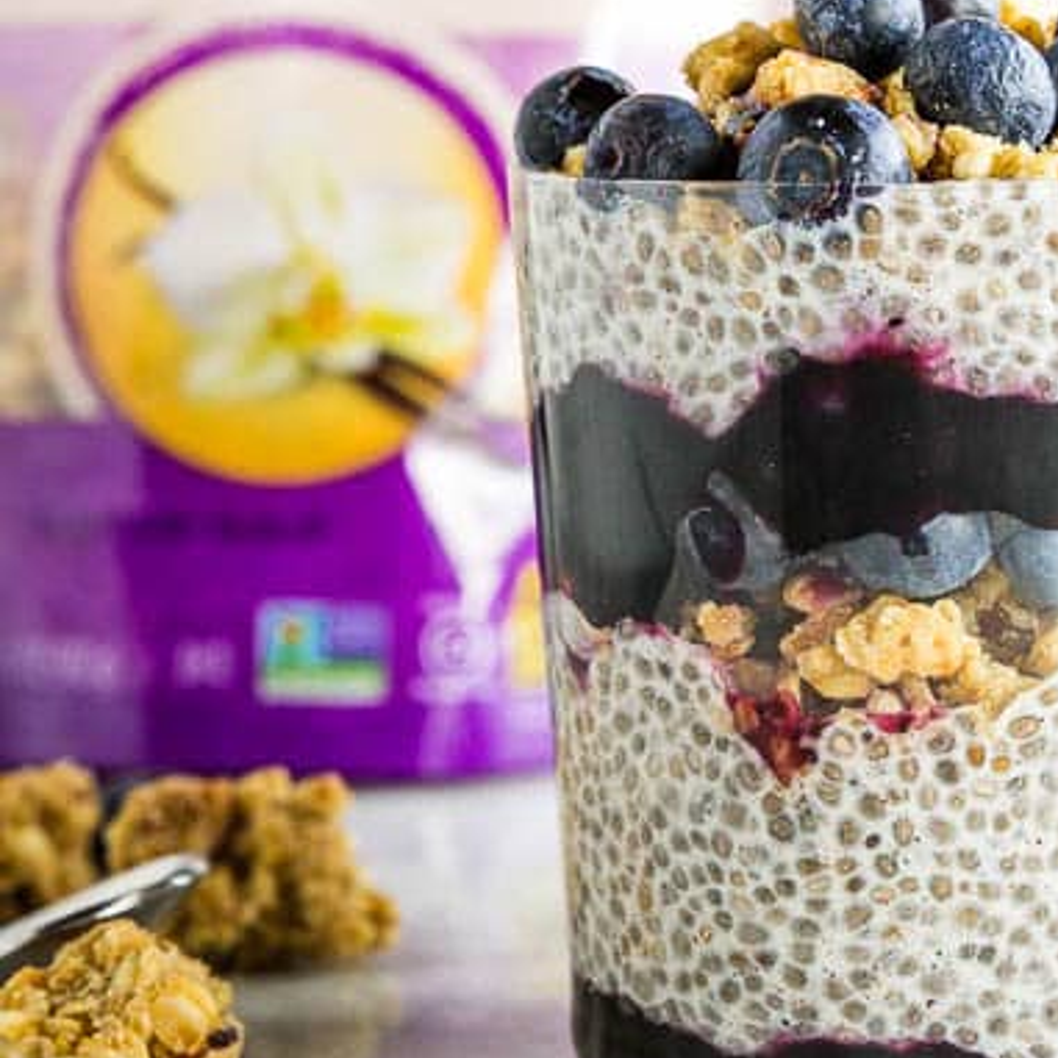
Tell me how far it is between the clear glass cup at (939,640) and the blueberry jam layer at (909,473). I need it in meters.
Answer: 0.016 m
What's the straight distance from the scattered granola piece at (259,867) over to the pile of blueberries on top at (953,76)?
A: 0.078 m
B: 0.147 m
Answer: B
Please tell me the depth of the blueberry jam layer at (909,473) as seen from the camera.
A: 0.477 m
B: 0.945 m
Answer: A
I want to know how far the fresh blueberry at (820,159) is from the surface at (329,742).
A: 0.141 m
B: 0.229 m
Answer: B
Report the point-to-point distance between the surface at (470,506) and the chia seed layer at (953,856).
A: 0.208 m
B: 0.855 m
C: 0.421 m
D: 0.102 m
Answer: A
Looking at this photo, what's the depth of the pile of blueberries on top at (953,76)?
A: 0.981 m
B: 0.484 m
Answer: B
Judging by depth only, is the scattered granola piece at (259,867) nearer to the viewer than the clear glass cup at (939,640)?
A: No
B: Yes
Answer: A
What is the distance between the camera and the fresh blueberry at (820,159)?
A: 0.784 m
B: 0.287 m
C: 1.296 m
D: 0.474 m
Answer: D
